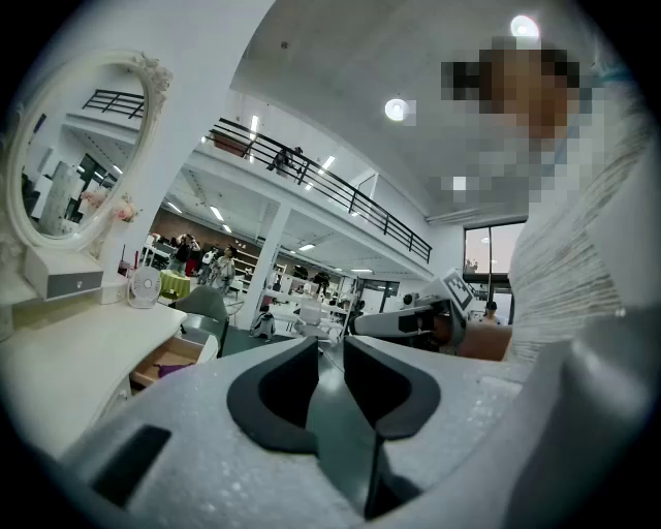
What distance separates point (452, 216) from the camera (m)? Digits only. 4.50
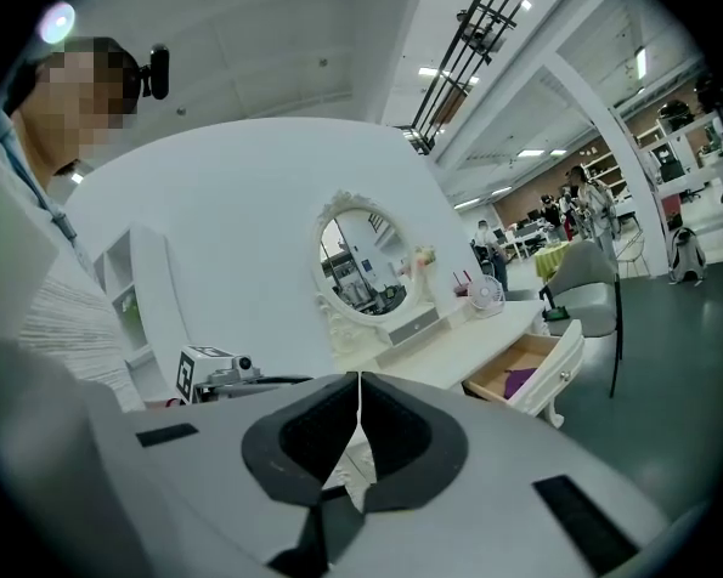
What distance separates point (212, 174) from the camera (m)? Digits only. 0.79
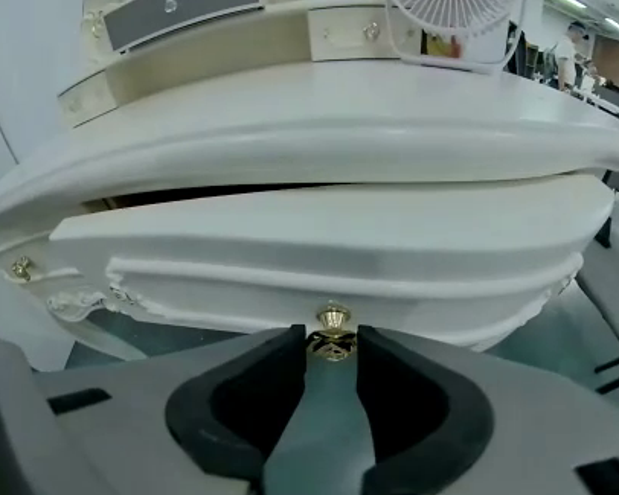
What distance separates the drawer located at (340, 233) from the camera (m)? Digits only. 0.10
